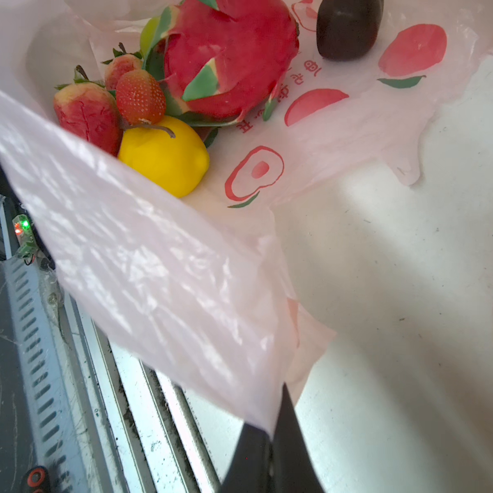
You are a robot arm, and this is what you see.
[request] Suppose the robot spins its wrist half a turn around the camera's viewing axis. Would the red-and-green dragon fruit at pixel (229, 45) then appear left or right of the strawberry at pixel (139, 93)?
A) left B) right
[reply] A
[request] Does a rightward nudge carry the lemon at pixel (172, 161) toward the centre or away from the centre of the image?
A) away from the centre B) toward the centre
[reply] B
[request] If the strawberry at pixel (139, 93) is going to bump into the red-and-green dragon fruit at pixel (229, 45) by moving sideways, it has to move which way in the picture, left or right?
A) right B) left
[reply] A
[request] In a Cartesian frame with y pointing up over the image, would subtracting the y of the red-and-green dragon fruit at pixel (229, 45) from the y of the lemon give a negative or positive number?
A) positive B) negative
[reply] B
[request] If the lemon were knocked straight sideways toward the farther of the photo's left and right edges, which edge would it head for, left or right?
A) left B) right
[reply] B
